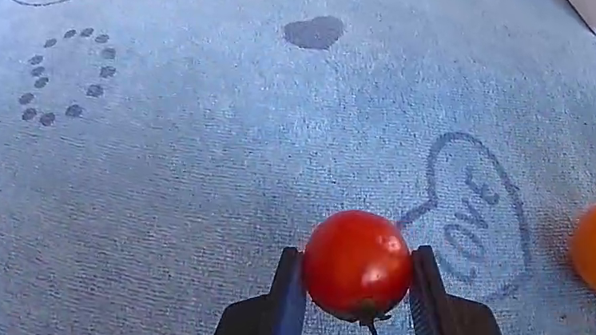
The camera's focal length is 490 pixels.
Distance (the red tomato at (359, 266), the bench at (203, 129)):
0.113 m
which farther the red tomato at (359, 266) or the bench at (203, 129):
the bench
the red tomato at (359, 266) physical width:
0.026 m
